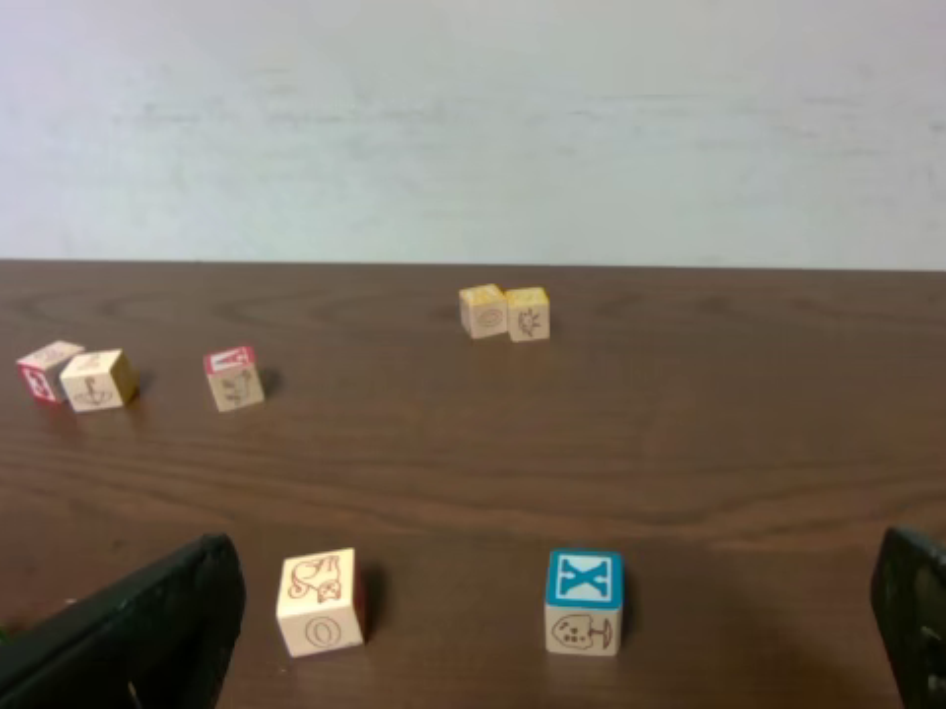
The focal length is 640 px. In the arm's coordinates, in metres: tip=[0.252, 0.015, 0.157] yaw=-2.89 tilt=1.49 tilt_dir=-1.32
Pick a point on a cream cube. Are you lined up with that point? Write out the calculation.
Cream cube: at (101, 381)
Where the gripper would land if lowered straight down: below the picture
Gap right in the picture ≈ -0.294 m
Gap up in the picture ≈ 0.281 m
Picture right, in the arm's axes = (cos(yaw), sin(yaw)) = (cos(-2.89), sin(-2.89)) = (-0.969, -0.249)
Picture up, in the arm's axes = (-sin(yaw), cos(yaw)) = (0.249, -0.969)
Move = gap right · picture right + gap up · picture up = -0.294 · (-0.969, -0.249) + 0.281 · (0.249, -0.969) = (0.355, -0.199) m
Target = tip + move = (0.252, 0.015) + (0.355, -0.199) = (0.607, -0.184) m
Distance to move = √(0.355² + (-0.199)²) = 0.407 m
Lined up (within 0.02 m)? 0.407 ≥ 0.02, so no
